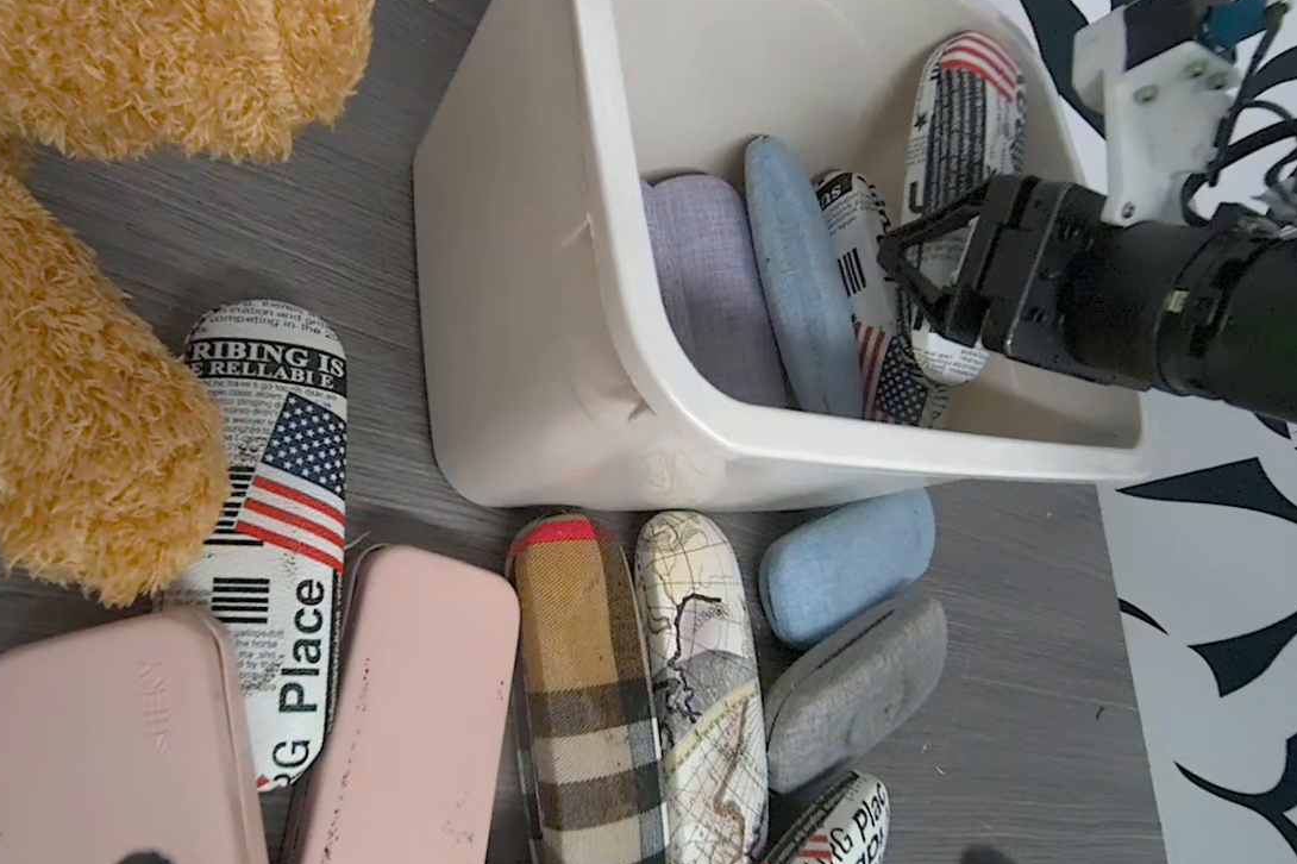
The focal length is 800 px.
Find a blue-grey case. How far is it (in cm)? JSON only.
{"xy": [799, 283], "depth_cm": 37.6}
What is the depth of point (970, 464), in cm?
26.6
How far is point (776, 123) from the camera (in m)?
0.439
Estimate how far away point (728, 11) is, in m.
0.368
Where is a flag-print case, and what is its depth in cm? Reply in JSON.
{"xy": [282, 530], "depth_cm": 27.6}
